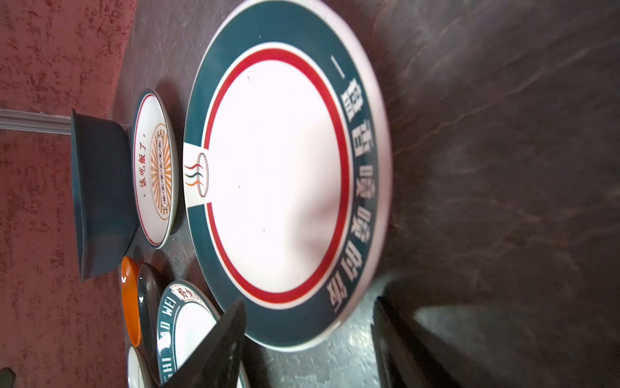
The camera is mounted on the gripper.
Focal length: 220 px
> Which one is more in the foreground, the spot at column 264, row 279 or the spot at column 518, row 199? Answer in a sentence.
In the depth comparison of the spot at column 264, row 279 and the spot at column 518, row 199, the closer one is the spot at column 518, row 199.
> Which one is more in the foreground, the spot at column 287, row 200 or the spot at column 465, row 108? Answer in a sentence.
In the depth comparison of the spot at column 287, row 200 and the spot at column 465, row 108, the closer one is the spot at column 465, row 108.
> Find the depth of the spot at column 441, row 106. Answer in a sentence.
The spot at column 441, row 106 sits 7.7 centimetres from the camera.
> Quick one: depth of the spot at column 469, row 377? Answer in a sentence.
In this image, the depth of the spot at column 469, row 377 is roughly 7.5 centimetres.
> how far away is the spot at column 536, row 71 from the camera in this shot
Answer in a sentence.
In this image, the depth of the spot at column 536, row 71 is roughly 6.1 centimetres.
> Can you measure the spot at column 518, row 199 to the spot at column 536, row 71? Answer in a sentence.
The Euclidean distance from the spot at column 518, row 199 to the spot at column 536, row 71 measures 3.4 centimetres.
